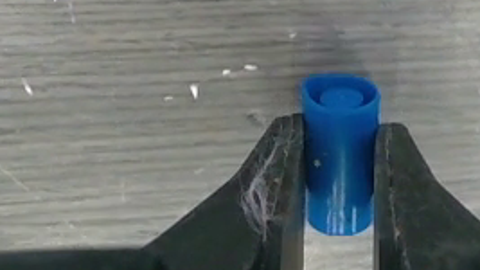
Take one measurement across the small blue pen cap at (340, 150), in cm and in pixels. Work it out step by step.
True size ~ 3.2 cm
Endpoints: (340, 74), (340, 234)
Size in the image = 234 - 74 = 160 px
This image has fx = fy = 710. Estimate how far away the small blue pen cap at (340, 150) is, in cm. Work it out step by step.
Distance = focal length * true size / size in the image = 710 * 3.2 / 160 = 14.2 cm
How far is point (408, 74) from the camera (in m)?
0.156
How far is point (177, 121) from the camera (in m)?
0.155
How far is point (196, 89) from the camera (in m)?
0.152
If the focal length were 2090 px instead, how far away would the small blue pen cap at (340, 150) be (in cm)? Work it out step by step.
Distance = focal length * true size / size in the image = 2090 * 3.2 / 160 = 41.8 cm
